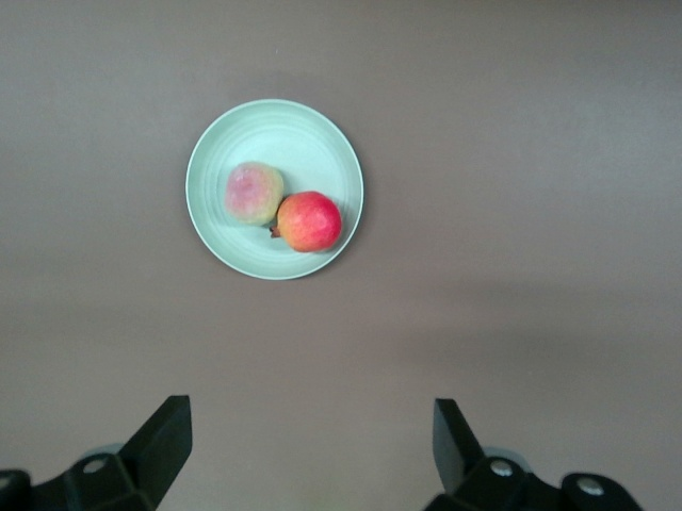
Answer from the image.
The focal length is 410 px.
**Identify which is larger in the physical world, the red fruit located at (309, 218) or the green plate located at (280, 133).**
The green plate.

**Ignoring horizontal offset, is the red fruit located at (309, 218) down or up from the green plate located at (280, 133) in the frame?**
Down.

